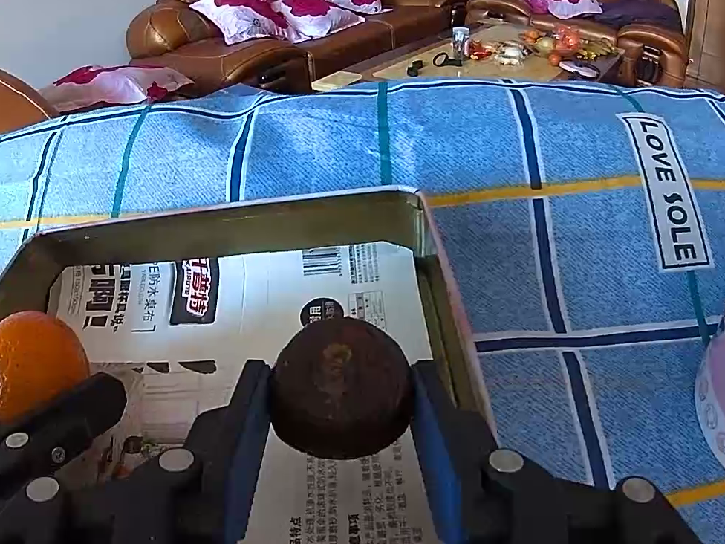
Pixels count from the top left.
Input: Judging by the image, how wide do you think the dark brown round fruit is (centimetres)?
Output: Around 3.5 centimetres.
Input: Need depth of the dark brown round fruit from the camera. In centimetres, please.
Output: Around 10.4 centimetres.
